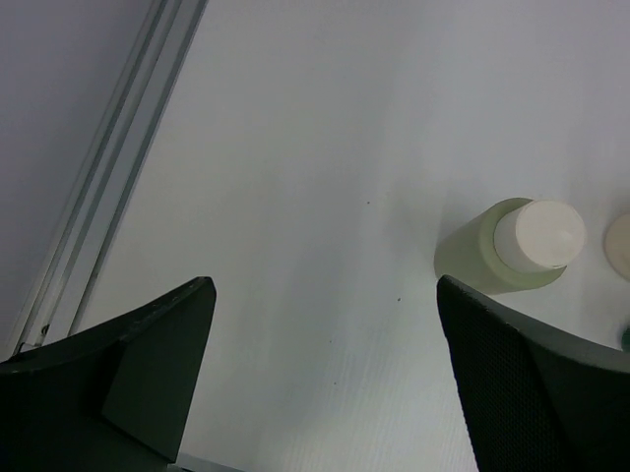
Between the spot at <105, 426> and the spot at <306, 323>, what's closest to the camera?
spot at <105, 426>
Between the spot at <249, 105> and the spot at <342, 401>, what's closest to the camera?
spot at <342, 401>
Between the spot at <554, 392> and the spot at <360, 195>, what's closest to the camera?
spot at <554, 392>
I want to know how far the spot at <560, 196> is from the camera. Answer in meters. Number only.
0.416
Please estimate how far the spot at <249, 105> lies from the spot at <360, 195>. Answer in meters. Number only.
0.166
How far would I have to move to get from the spot at <560, 196> to the spot at <105, 426> in a straight line? Answer in meters. Number only.
0.463
